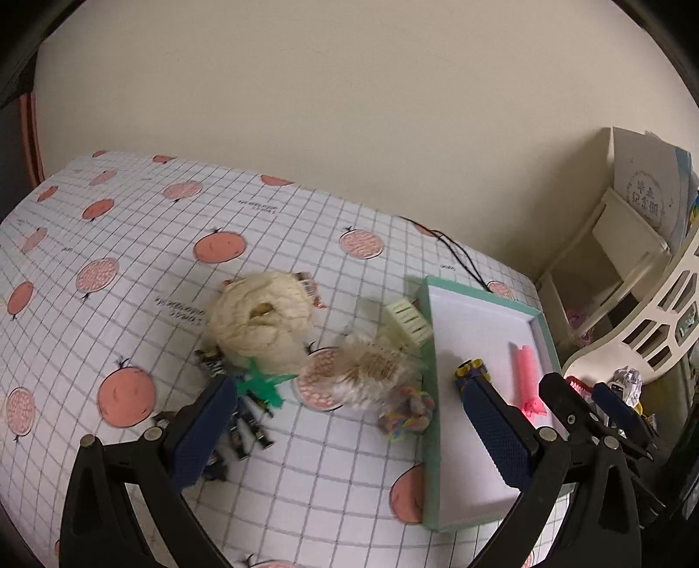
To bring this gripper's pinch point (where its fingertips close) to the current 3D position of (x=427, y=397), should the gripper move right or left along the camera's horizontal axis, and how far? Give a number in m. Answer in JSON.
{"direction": "right", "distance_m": 0.073}

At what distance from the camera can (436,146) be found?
0.412 meters

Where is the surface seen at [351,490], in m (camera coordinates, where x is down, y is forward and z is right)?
(0.159, 0.185, 0.002)

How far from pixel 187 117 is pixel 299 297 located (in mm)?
556

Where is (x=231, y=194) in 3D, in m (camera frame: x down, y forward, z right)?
(-0.175, 0.388, -0.193)

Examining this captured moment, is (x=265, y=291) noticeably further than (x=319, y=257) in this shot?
No

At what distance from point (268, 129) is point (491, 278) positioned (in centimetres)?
51.1

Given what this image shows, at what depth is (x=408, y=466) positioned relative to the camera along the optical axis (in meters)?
0.208

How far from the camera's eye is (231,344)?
0.201 m

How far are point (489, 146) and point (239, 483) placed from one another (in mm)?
591

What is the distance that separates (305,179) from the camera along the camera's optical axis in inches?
19.98

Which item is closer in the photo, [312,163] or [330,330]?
[330,330]

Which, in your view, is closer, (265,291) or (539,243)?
(265,291)

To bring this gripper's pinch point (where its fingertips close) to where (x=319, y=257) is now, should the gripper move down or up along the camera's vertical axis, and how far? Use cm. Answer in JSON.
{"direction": "up", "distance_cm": 9.1}

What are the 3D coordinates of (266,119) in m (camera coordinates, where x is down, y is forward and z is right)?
(-0.357, 0.421, -0.161)

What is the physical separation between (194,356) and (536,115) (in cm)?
62.4

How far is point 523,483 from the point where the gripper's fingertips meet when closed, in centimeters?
9.5

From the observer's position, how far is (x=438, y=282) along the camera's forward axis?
337 millimetres

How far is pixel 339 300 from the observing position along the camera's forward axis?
0.310m

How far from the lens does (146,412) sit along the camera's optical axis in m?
0.172

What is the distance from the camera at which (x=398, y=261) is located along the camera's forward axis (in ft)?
1.259

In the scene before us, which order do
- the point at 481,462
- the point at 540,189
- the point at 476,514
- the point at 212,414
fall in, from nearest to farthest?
the point at 212,414 → the point at 476,514 → the point at 481,462 → the point at 540,189

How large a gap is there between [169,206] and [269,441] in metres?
0.371

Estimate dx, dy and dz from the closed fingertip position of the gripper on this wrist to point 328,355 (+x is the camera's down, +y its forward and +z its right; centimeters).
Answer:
(1.9, 13.2, -2.0)

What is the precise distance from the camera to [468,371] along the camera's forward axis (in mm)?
250

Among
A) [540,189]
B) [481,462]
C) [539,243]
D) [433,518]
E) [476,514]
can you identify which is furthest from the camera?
[539,243]

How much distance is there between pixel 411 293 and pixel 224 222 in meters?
0.279
